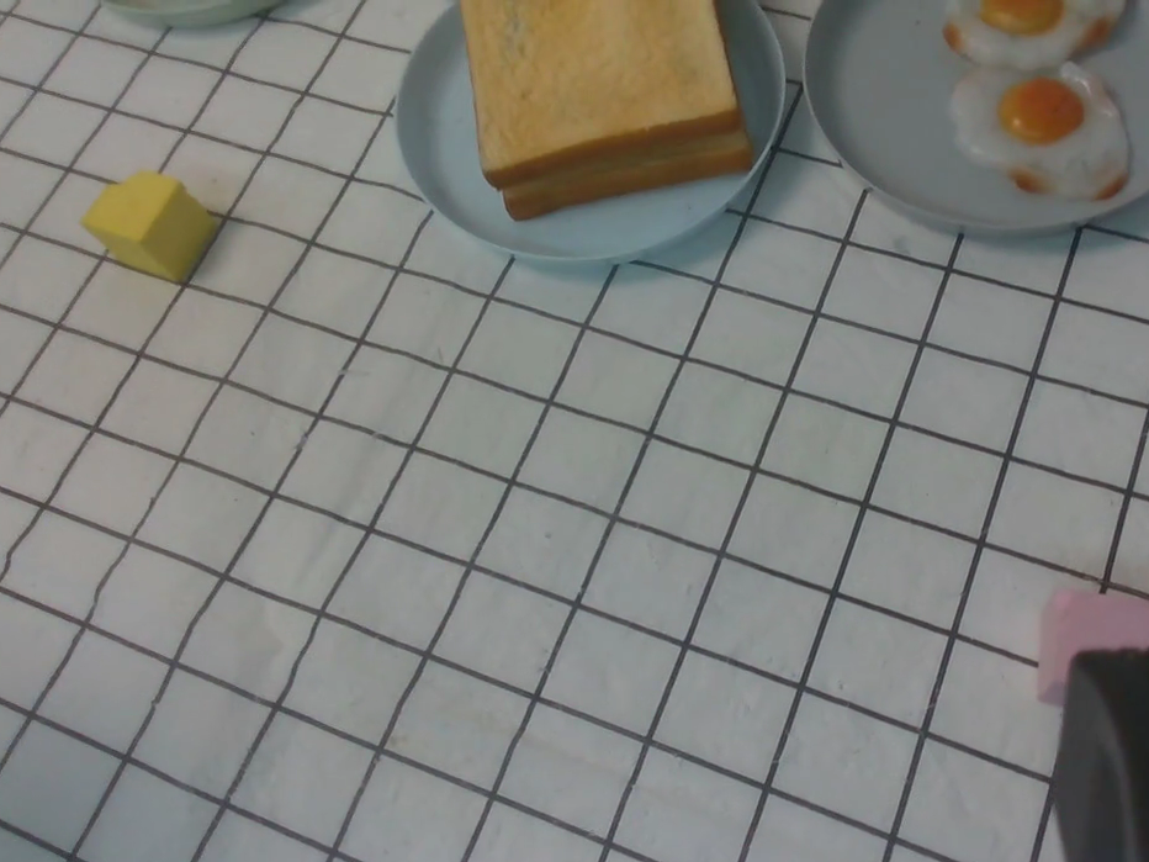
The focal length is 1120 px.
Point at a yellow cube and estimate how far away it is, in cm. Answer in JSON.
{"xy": [148, 220], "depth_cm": 51.1}
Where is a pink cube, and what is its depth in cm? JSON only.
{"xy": [1091, 620], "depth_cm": 39.2}
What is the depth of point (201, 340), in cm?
52.4
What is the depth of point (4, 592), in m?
0.48
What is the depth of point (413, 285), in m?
0.52
